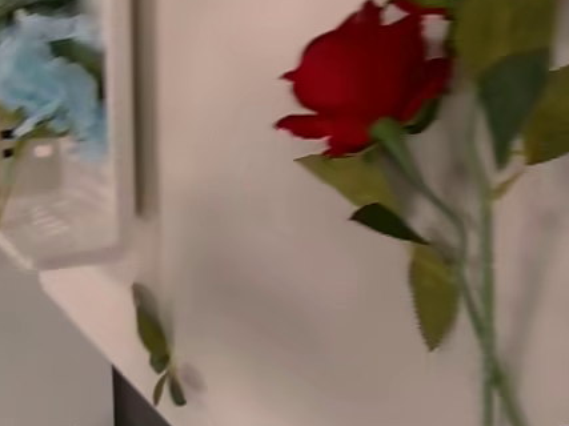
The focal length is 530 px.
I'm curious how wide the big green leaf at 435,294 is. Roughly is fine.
1 in
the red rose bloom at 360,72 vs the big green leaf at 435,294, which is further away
the big green leaf
